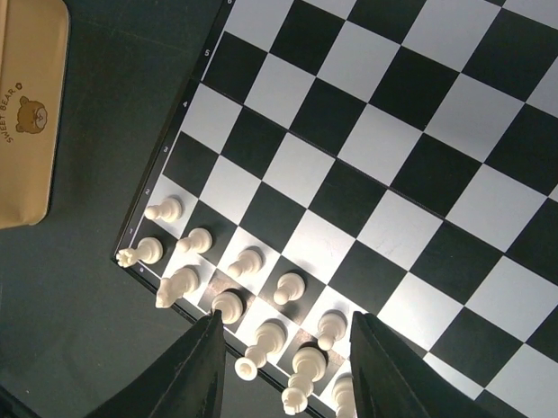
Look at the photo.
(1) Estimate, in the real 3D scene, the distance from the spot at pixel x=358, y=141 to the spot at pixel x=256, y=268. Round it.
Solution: Estimated: 0.09m.
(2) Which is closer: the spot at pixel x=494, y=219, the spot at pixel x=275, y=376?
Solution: Should be the spot at pixel x=494, y=219.
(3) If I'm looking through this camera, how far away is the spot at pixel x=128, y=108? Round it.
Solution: I'd say 0.25m.
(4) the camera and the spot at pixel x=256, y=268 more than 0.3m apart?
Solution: Nope.
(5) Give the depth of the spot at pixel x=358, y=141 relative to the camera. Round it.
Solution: It's about 0.19m away.
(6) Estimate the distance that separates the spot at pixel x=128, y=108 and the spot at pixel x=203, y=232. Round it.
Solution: Around 0.11m.
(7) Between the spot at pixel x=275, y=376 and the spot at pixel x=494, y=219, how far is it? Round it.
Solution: That's roughly 0.15m.
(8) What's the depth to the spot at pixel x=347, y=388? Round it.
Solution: 0.19m, roughly.
